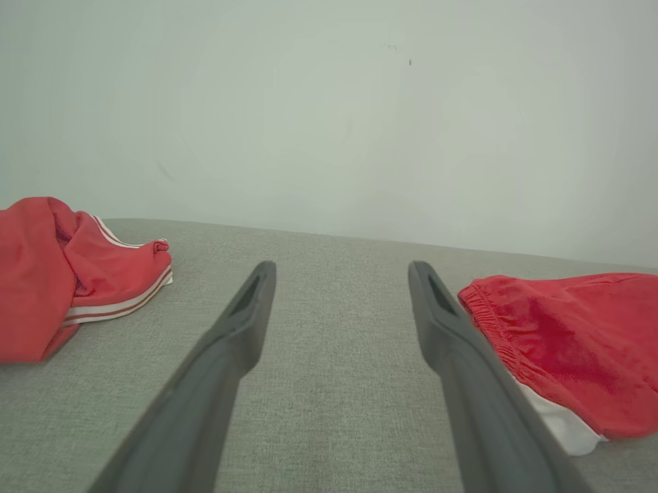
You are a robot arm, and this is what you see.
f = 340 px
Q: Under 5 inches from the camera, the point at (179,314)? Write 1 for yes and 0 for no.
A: 0
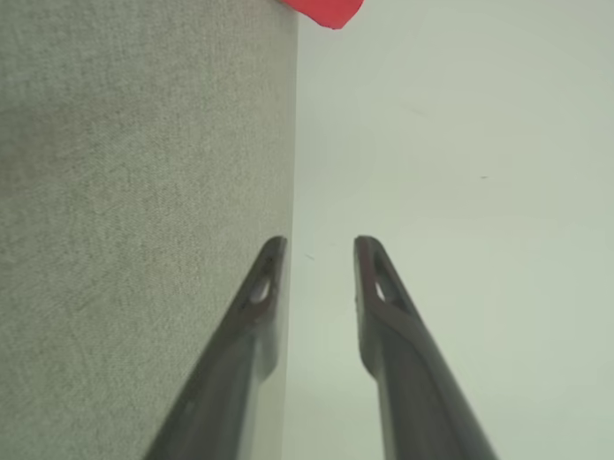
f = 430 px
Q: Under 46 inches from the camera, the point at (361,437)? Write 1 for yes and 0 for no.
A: 1
